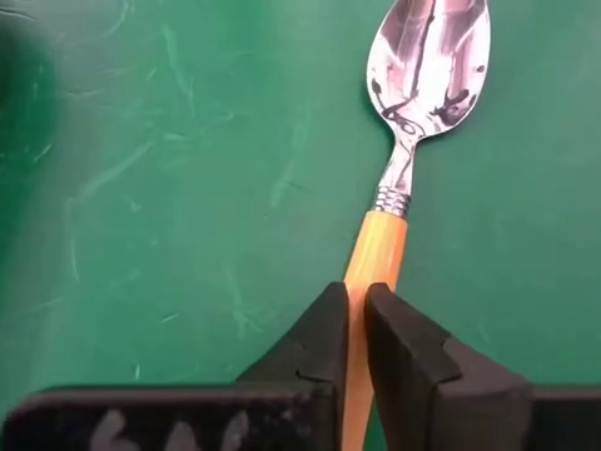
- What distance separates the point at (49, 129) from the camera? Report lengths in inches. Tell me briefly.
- The point at (49, 129) sits about 4.9 in away.
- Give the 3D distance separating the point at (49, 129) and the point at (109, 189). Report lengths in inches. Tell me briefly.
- 1.1 in or so.
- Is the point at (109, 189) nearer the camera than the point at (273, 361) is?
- No.
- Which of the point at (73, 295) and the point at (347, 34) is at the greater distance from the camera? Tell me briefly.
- Looks like the point at (347, 34).
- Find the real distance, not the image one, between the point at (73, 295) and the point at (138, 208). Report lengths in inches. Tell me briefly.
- About 1.1 in apart.
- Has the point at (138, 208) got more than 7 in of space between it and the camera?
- No.
